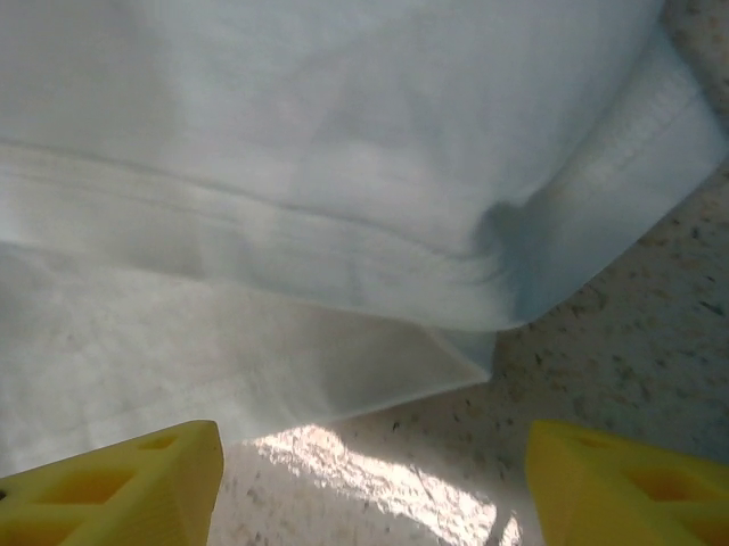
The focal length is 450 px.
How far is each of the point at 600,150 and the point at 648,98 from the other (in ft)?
0.05

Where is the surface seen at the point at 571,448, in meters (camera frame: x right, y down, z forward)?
(0.035, 0.029, 0.076)

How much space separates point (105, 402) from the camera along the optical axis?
0.486 feet

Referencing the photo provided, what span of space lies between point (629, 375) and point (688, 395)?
1.3 centimetres

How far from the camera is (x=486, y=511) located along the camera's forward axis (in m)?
0.11

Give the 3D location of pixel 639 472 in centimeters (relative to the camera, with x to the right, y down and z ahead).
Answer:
(4.4, 3.1, 7.0)

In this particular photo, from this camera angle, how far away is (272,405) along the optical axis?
0.430 ft

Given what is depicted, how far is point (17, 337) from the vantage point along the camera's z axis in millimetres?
160

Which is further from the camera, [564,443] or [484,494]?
[484,494]

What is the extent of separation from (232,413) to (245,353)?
0.75 inches

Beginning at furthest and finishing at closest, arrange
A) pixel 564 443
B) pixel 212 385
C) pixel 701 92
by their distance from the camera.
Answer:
pixel 212 385 → pixel 701 92 → pixel 564 443

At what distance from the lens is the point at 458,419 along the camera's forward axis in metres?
0.12

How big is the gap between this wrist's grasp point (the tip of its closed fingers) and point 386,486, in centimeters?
3.7

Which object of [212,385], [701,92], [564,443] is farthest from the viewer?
[212,385]

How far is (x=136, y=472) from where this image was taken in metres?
0.07

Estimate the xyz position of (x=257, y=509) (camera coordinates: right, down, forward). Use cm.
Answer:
(-3.2, 7.0, 13.3)

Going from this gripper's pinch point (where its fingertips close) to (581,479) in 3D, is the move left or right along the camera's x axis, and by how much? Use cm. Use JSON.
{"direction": "right", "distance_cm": 3.3}

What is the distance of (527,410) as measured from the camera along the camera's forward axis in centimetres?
11.2

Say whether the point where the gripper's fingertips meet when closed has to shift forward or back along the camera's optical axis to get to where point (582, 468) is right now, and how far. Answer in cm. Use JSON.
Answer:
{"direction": "back", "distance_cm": 2.2}

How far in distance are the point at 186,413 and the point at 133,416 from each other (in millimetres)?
21

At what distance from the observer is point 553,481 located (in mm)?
82

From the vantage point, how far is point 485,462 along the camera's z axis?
4.51 inches

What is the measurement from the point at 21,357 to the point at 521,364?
17.1cm

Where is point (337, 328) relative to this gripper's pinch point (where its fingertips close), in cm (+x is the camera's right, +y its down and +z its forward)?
(-0.9, -2.0, 3.3)

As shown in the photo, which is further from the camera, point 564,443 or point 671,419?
point 671,419

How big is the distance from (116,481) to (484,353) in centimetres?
8.4

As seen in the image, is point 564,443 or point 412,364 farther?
point 412,364
